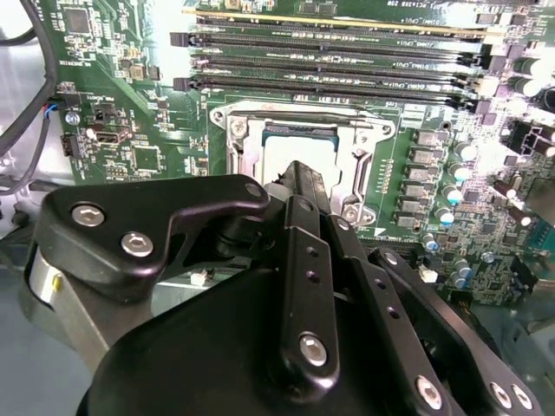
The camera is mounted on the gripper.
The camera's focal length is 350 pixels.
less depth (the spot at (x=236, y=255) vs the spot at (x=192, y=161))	the spot at (x=236, y=255)
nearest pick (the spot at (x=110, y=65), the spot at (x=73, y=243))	the spot at (x=73, y=243)
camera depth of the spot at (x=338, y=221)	5.1 inches
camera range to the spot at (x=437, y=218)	8.5 inches
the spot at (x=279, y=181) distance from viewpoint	6.4 inches
